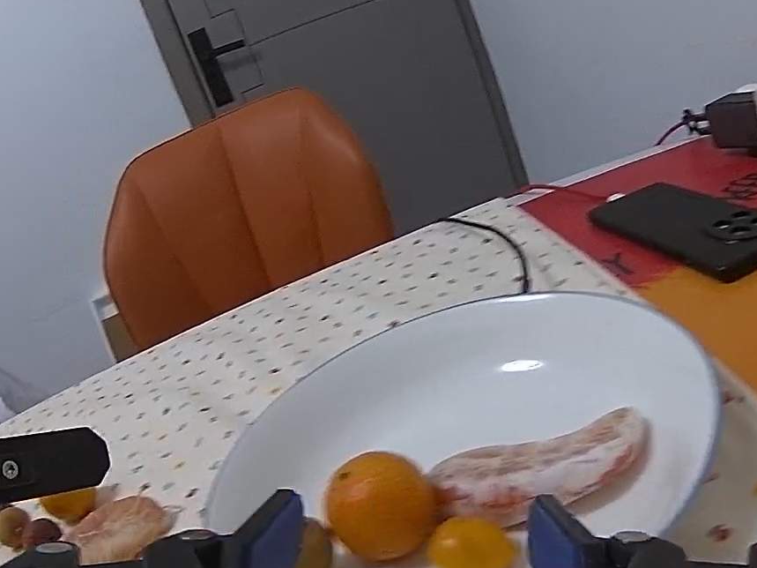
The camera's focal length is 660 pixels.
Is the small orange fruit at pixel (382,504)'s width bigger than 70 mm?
No.
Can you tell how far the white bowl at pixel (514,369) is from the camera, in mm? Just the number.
317
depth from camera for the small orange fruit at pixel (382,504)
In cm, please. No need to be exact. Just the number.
23
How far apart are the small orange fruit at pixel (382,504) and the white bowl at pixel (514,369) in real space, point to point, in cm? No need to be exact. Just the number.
11
